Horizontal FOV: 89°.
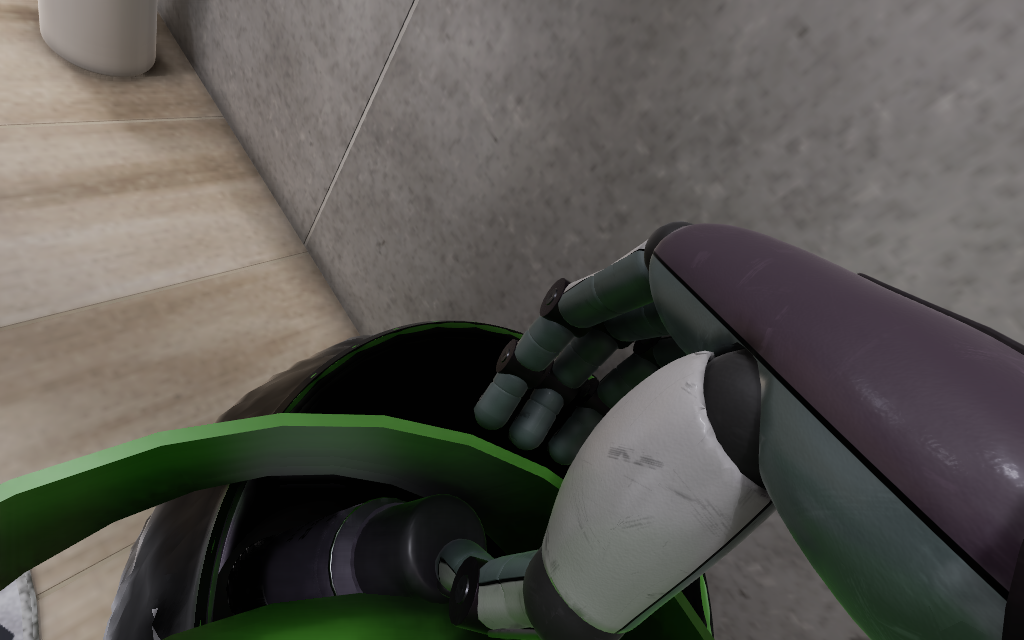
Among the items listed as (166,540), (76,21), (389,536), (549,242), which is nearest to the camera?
(389,536)

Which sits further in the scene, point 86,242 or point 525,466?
point 86,242

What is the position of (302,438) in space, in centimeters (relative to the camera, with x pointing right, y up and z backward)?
(-5.5, -3.1, -13.5)

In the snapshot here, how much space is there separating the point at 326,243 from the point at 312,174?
0.237ft

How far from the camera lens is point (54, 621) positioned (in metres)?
0.347

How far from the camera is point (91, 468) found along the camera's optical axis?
4.04 inches

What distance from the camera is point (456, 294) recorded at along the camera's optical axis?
17.69 inches

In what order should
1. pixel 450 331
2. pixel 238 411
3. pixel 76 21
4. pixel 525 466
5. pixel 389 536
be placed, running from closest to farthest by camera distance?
pixel 525 466 < pixel 389 536 < pixel 238 411 < pixel 450 331 < pixel 76 21

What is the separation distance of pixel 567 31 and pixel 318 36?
0.864 ft

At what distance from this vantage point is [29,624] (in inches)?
13.22

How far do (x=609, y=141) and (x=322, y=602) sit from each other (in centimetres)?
27.5

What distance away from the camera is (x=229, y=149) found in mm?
599

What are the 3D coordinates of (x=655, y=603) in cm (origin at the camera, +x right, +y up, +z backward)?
(2.5, -5.0, -9.1)

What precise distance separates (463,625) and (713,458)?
0.087 meters

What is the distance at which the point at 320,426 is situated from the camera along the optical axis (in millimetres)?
124

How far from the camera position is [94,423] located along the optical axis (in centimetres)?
40.9

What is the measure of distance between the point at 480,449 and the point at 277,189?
0.550m

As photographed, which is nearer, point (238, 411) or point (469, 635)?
point (469, 635)

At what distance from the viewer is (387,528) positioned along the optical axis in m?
0.176

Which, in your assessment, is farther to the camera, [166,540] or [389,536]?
[166,540]

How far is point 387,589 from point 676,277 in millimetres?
140

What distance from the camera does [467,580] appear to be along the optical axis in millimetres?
134

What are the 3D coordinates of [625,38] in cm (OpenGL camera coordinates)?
(6.3, 15.7, -28.8)
